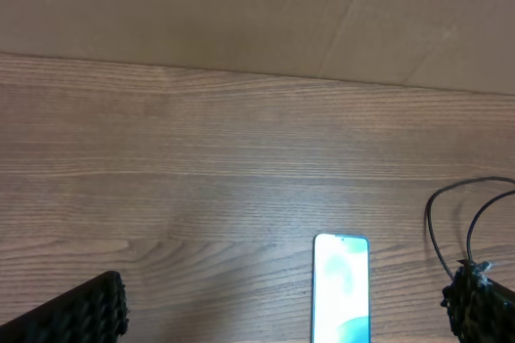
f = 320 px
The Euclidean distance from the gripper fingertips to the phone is 14 inches.
